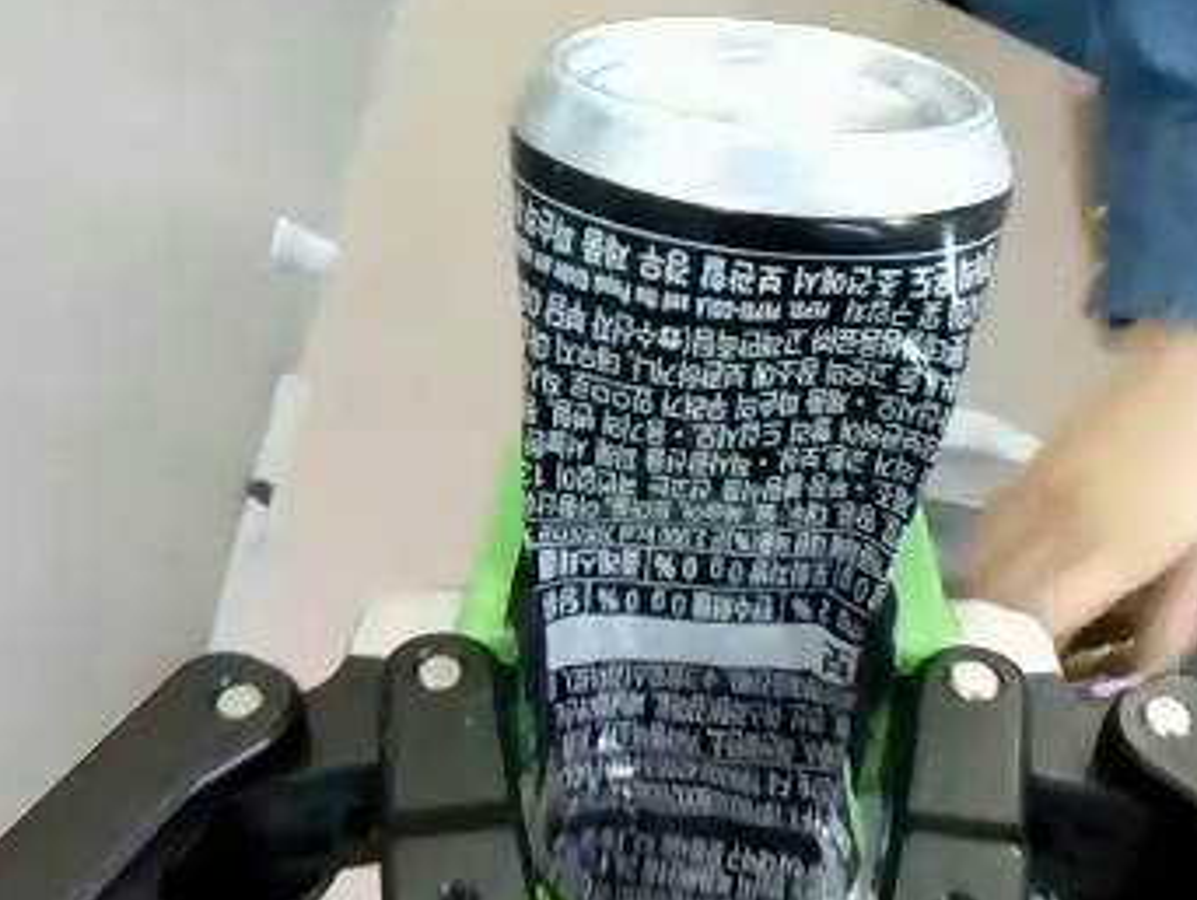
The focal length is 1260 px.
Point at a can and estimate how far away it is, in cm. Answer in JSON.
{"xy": [757, 208], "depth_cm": 9.3}
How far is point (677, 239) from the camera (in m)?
0.095
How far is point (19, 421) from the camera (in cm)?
124.8
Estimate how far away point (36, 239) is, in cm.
134.5
